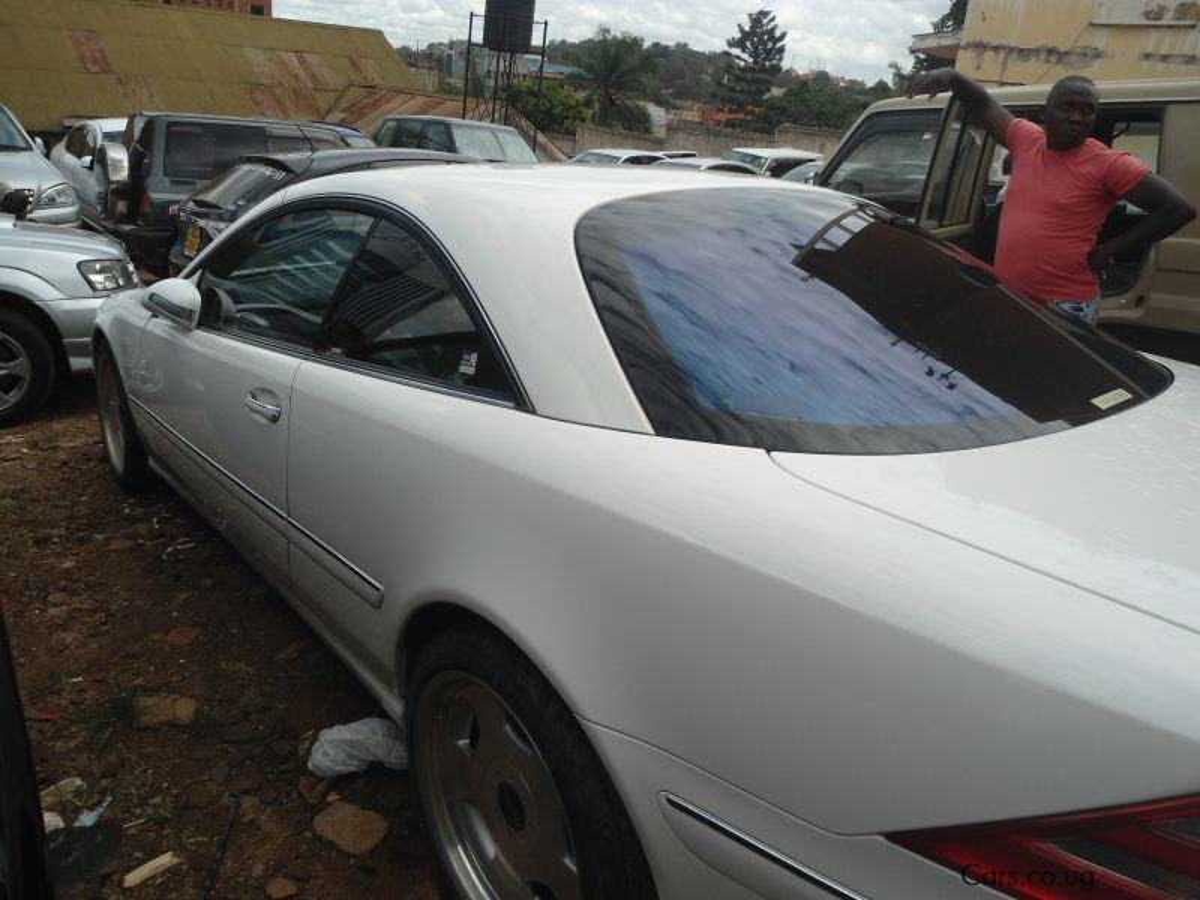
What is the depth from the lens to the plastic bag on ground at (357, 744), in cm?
225.2
